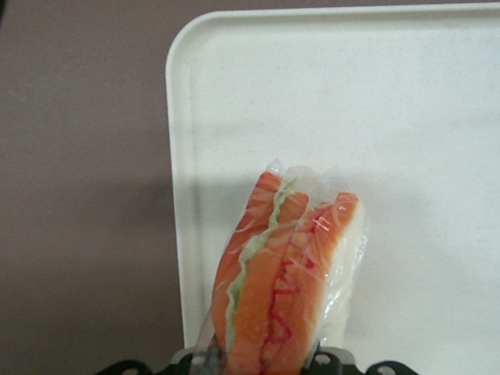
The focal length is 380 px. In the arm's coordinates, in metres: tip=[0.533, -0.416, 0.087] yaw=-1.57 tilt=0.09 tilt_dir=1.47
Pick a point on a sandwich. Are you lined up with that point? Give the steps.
Sandwich: at (283, 292)
Going straight down, the gripper lands at: (271, 330)
Error right in the picture ~ 0.008 m
Error up in the picture ~ 0.026 m
Picture right, in the arm's axes = (cos(yaw), sin(yaw)) = (cos(-1.57), sin(-1.57)) = (0.001, -1.000)
Picture up, in the arm's axes = (-sin(yaw), cos(yaw)) = (1.000, 0.001)
Move = error right * picture right + error up * picture up = 0.008 * (0.001, -1.000) + 0.026 * (1.000, 0.001) = (0.026, -0.008) m
Target = tip + move = (0.533, -0.416) + (0.026, -0.008) = (0.559, -0.424) m
Length of the move = sqrt(0.026**2 + (-0.008)**2) = 0.027 m
Lined up (within 0.02 m)? 0.027 >= 0.02, so no
